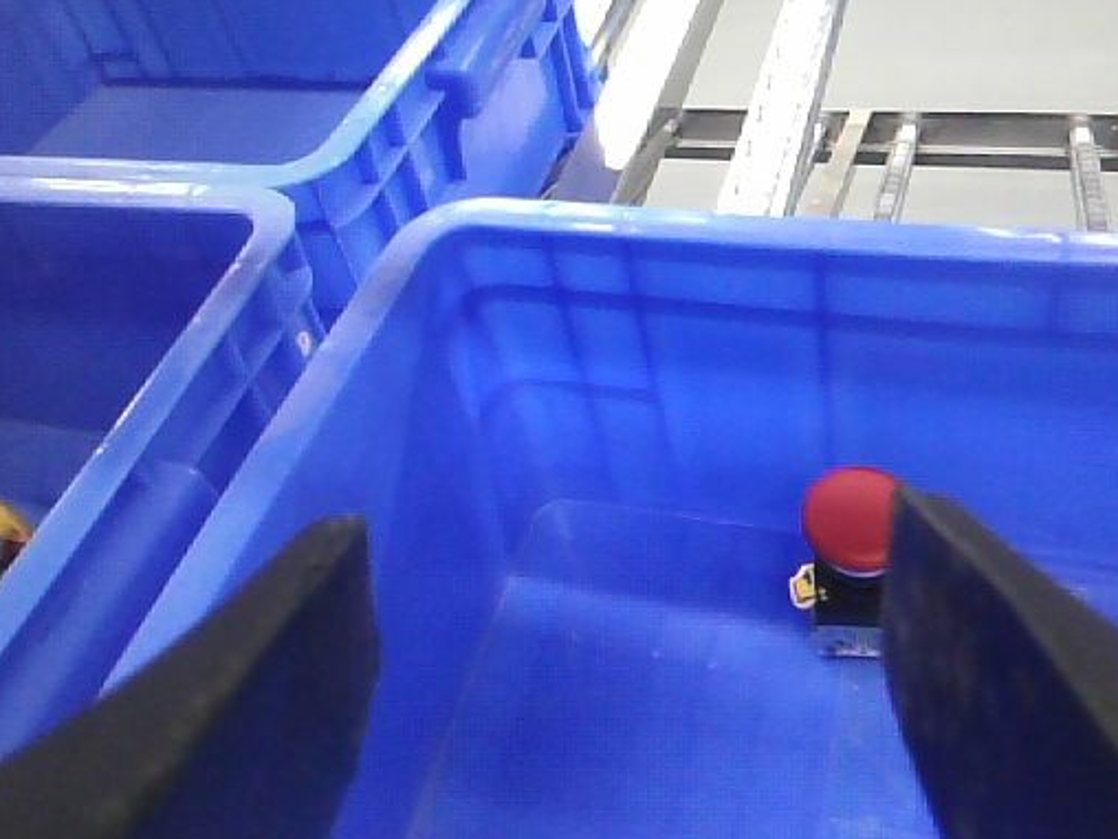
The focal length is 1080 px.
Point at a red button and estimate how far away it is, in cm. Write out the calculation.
Pixel: (848, 509)
Edges: (839, 568), (855, 468)
Size in pixels = √((855 - 839)² + (568 - 468)²) = 101 px
Physical size ≈ 3.3 cm
Depth = focal length · physical size / size in pixels = 1080 · 3.3 / 101 = 35.3 cm
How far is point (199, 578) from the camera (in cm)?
27.1
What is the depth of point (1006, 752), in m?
0.09
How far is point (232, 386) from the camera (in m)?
0.35
